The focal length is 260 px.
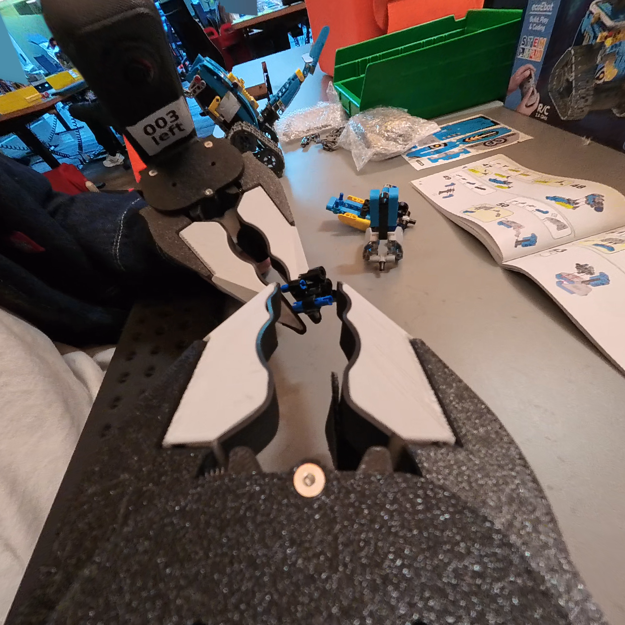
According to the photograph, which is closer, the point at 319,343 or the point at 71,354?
the point at 319,343

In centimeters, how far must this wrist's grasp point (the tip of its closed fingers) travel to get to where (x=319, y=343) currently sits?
8.9

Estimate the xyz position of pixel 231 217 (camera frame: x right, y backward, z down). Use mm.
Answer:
(-59, -192, -70)

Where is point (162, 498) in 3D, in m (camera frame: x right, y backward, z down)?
(-0.030, -0.052, 0.037)

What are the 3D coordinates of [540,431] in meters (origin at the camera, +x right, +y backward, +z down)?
(0.139, -0.160, 0.073)

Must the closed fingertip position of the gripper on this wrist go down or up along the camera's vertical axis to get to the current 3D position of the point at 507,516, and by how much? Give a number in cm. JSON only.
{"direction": "down", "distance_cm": 5.4}

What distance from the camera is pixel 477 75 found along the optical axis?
44.2 cm

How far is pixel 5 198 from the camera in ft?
0.660

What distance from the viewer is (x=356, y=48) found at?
537 millimetres

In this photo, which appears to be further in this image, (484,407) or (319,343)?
(319,343)

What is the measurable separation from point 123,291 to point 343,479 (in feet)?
1.055

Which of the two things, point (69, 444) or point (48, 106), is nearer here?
point (69, 444)

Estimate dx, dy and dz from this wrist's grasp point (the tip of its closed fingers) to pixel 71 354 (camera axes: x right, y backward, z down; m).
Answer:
(-0.260, -0.132, 0.061)

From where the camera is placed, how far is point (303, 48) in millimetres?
1317

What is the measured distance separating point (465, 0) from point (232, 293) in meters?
0.811

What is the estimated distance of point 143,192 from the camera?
6.91 inches

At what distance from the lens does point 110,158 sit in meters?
3.069

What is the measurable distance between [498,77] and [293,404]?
632mm

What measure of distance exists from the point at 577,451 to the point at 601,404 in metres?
0.037

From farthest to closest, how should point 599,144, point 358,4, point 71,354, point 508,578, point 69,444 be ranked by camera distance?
point 358,4
point 599,144
point 71,354
point 69,444
point 508,578

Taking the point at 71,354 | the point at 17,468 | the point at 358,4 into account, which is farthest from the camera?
the point at 358,4

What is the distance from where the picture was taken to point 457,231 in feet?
0.937

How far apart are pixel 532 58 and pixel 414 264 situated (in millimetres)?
403

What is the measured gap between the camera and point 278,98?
424mm

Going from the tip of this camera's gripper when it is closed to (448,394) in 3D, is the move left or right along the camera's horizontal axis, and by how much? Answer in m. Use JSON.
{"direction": "right", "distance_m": 0.039}

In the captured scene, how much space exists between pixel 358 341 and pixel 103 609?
0.079 metres

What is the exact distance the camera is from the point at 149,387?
0.209m
